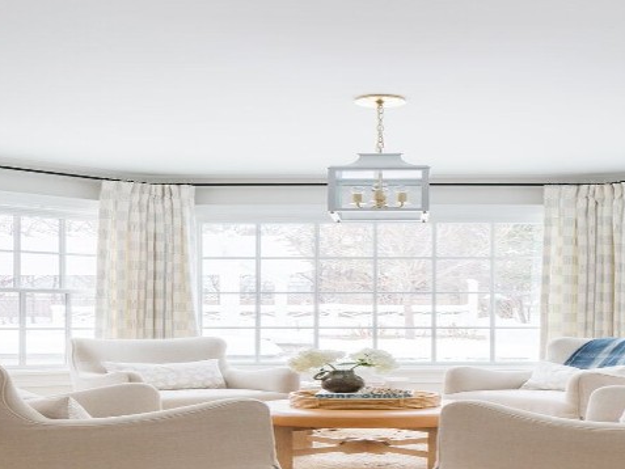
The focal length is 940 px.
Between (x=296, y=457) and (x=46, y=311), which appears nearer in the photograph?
(x=296, y=457)

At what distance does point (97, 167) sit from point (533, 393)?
3979 mm

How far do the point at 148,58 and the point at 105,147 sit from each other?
2.45 m

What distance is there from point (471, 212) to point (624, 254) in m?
1.35

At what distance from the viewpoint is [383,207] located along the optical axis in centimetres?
504

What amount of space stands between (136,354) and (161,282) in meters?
1.38

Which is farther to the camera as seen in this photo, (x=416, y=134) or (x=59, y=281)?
(x=59, y=281)

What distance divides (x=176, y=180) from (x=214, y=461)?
492cm

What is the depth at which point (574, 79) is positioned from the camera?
4.79m

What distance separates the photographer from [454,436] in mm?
3657

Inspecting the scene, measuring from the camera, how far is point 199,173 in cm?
807

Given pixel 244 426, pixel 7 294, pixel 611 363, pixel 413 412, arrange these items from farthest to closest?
pixel 7 294, pixel 611 363, pixel 413 412, pixel 244 426

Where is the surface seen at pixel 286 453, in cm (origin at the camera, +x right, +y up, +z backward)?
(-14, -117, -500)

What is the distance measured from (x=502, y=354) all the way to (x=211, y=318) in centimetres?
260

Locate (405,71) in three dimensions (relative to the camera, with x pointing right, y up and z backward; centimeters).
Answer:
(46, 81, -468)

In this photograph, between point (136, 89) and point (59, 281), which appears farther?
point (59, 281)

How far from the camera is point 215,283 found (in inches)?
333

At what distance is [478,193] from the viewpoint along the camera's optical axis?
8.18 m

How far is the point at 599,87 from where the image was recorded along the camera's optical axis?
4941 millimetres

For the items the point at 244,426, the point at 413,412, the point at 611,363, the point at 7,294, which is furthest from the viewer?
the point at 7,294

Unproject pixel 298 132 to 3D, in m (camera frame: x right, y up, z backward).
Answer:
(-0.09, 0.67, -6.30)

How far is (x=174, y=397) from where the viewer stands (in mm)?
5996

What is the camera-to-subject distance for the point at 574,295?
7870 mm
